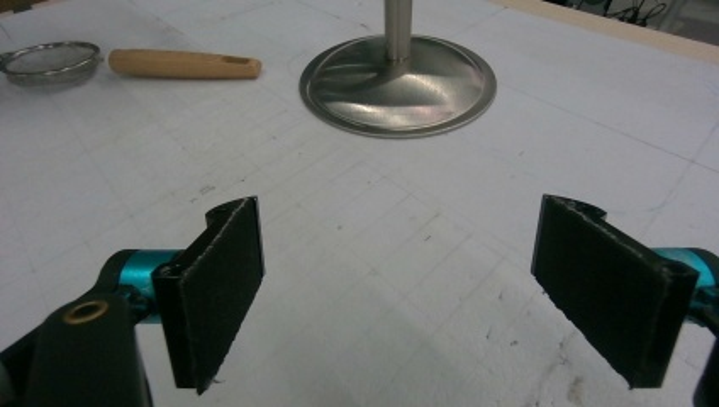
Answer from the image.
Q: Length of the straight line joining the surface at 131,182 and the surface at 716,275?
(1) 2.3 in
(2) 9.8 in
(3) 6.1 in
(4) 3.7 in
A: (2)
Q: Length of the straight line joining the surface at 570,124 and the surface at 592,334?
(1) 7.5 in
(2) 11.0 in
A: (1)
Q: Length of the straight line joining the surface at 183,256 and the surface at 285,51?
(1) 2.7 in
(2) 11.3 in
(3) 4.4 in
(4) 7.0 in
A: (2)
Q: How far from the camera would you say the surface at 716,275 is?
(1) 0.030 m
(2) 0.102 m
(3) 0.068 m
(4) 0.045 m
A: (3)
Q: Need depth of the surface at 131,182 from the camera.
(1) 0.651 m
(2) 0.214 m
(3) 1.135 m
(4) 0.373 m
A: (2)
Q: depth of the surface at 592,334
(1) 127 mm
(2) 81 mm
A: (2)
